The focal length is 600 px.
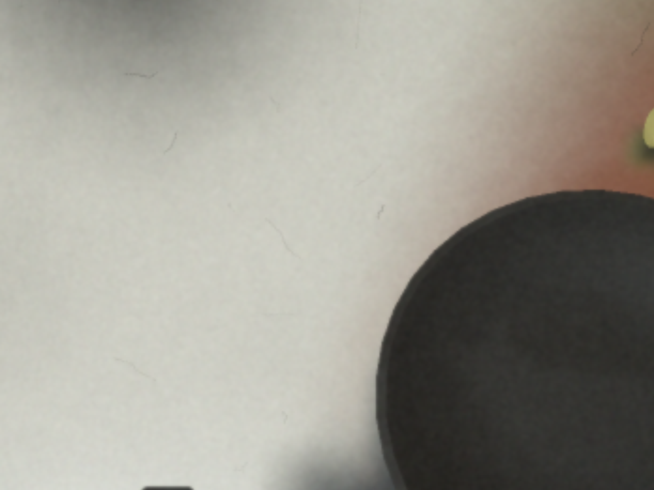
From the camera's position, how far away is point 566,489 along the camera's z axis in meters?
0.183

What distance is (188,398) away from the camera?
204 millimetres

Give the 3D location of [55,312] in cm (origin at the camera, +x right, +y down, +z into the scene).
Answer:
(-10.2, 2.6, 21.8)

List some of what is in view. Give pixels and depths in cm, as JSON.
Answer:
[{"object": "bowl", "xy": [607, 374], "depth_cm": 19.5}]

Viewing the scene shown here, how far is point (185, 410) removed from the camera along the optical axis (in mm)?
203

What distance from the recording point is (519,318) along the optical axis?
0.665 feet

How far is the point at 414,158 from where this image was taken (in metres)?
0.230

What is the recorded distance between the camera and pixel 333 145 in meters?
0.234

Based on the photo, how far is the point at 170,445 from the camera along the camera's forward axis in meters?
0.199

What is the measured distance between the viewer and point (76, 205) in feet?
0.762

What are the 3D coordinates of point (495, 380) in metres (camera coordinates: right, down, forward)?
(0.056, 0.045, 0.196)
